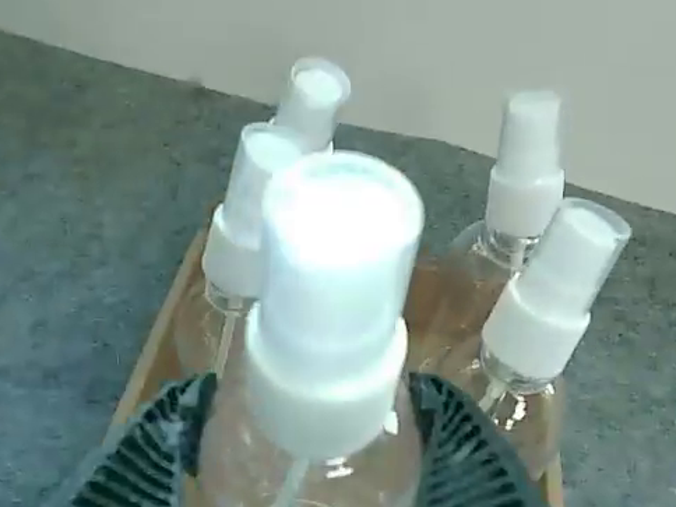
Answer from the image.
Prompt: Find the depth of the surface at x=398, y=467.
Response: Approximately 0.110 m.

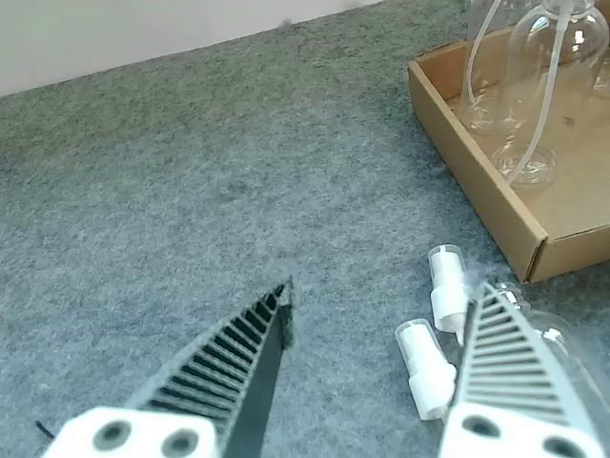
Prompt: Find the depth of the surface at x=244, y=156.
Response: Approximately 0.323 m.

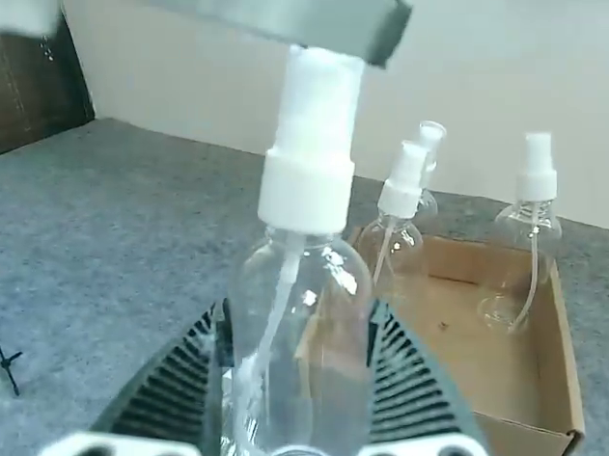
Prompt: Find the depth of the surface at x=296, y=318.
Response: Approximately 0.114 m.

